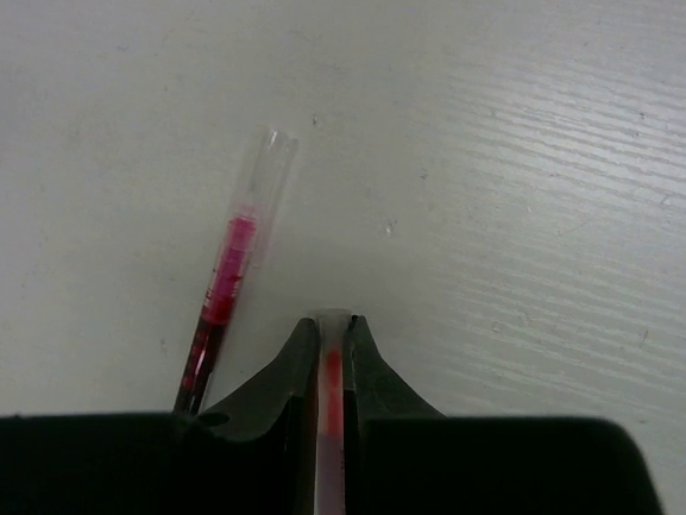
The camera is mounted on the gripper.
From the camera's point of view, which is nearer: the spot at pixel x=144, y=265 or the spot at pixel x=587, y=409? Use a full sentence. Of the two, the spot at pixel x=144, y=265 and the spot at pixel x=587, y=409, the one nearest the camera is the spot at pixel x=587, y=409.
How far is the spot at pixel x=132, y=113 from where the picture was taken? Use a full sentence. Looking through the camera, the spot at pixel x=132, y=113 is about 16.1 cm away.
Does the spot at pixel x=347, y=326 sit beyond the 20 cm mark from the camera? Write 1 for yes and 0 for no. 0
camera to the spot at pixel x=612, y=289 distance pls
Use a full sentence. The distance from the camera to the spot at pixel x=612, y=289 is 13.5 cm.
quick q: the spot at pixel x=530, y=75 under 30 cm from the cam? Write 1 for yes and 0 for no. 1
